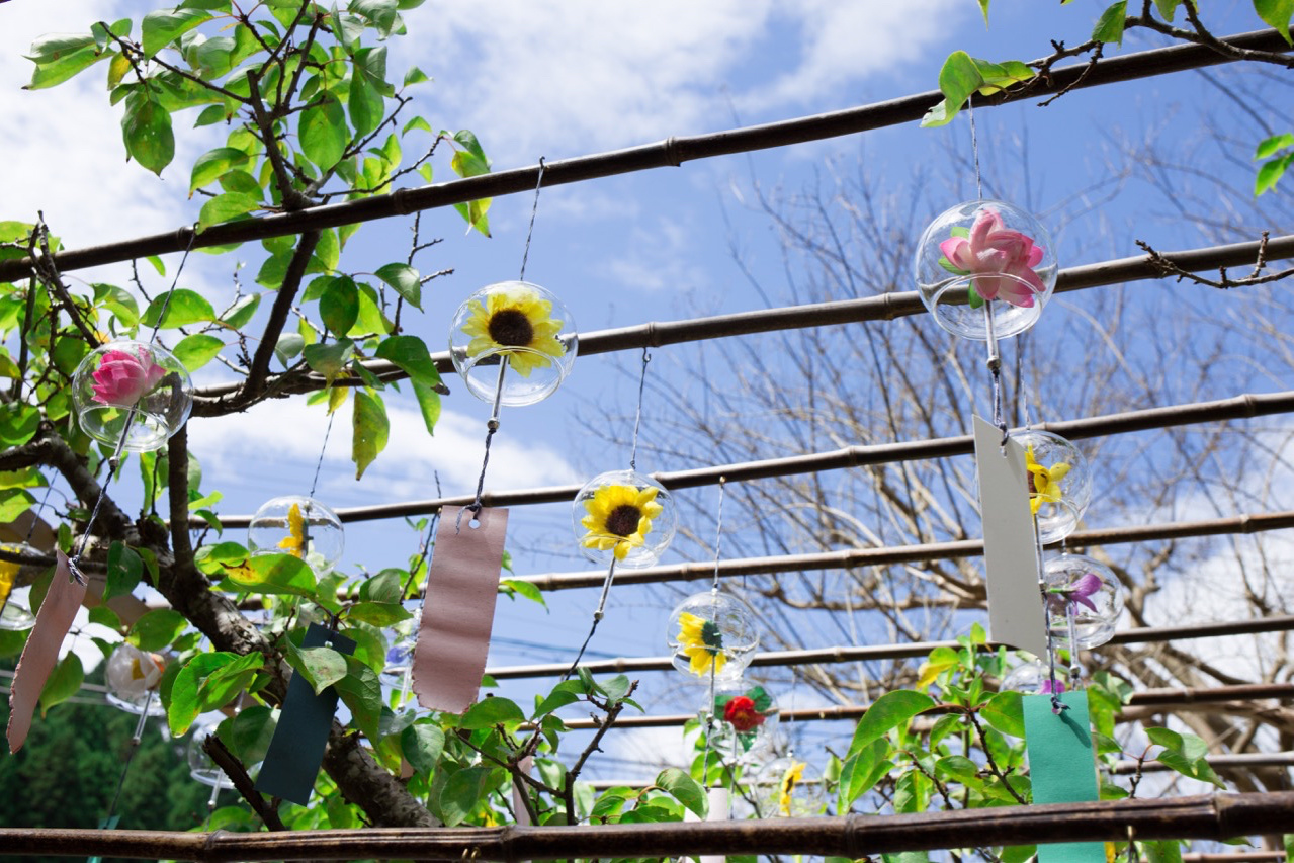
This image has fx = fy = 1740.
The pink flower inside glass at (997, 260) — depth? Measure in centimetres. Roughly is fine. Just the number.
104
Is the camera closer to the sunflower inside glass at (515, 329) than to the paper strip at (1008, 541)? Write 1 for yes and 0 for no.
0
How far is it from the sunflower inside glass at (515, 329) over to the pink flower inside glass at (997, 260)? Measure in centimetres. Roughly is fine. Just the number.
32
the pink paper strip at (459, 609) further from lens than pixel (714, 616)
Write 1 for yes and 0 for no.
0
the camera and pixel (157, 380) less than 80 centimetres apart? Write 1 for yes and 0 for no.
0
